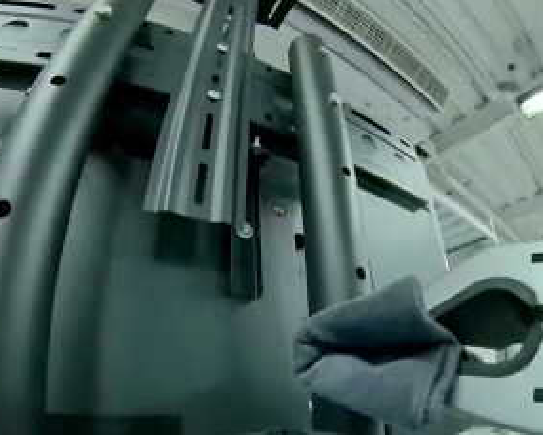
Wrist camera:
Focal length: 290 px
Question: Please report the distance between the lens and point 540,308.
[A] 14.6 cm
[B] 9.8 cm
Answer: [B] 9.8 cm

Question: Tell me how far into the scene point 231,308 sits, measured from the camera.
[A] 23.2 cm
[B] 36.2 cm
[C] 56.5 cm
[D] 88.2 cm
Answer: [A] 23.2 cm

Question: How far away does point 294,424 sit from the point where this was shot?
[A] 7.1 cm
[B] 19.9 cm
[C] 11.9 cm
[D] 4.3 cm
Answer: [B] 19.9 cm

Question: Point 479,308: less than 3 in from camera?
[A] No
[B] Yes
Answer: [A] No

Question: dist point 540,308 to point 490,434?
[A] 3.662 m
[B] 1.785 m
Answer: [B] 1.785 m

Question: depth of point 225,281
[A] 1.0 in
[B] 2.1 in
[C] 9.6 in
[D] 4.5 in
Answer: [C] 9.6 in

